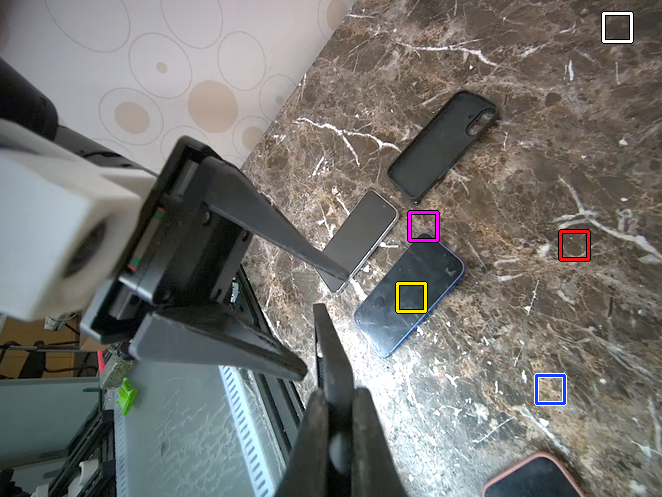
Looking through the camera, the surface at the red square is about twenty-six centimetres away.
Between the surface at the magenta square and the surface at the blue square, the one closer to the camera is the surface at the blue square.
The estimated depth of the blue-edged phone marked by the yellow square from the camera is thirty-three centimetres.
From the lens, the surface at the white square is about twenty-nine centimetres away.
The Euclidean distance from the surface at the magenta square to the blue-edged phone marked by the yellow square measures nine centimetres.
